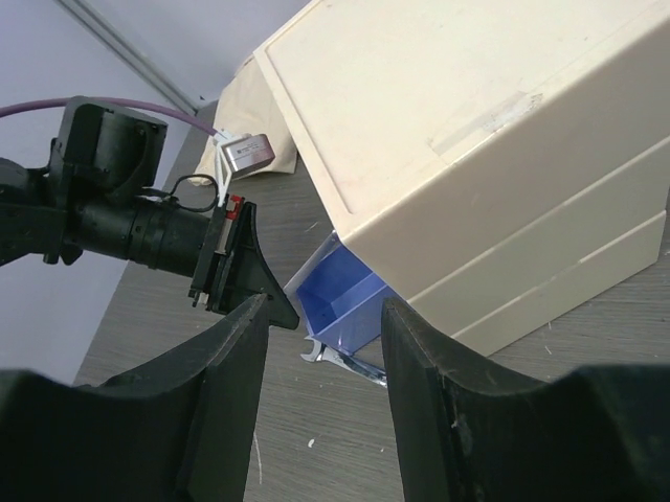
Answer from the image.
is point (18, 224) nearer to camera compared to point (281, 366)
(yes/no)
Yes
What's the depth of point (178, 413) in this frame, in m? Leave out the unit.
0.06
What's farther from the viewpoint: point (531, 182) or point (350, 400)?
point (350, 400)
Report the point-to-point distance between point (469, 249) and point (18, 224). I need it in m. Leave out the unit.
0.29
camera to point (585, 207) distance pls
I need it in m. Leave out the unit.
0.23
